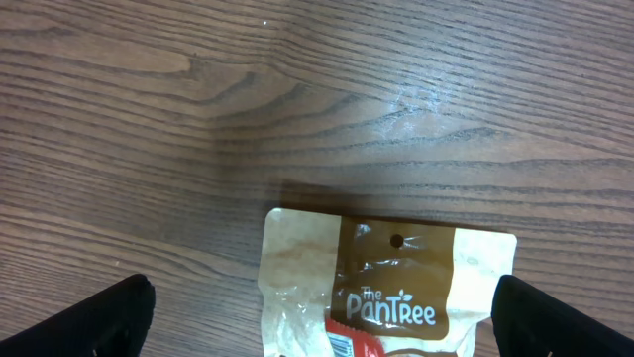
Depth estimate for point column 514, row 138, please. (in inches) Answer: ~7.5 in
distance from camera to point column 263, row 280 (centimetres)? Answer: ~21.8 cm
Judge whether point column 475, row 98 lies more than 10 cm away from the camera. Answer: yes
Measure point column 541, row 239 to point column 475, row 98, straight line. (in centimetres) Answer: ~10.0 cm
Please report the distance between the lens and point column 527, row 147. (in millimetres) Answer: ~191 mm
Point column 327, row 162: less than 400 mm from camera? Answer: yes
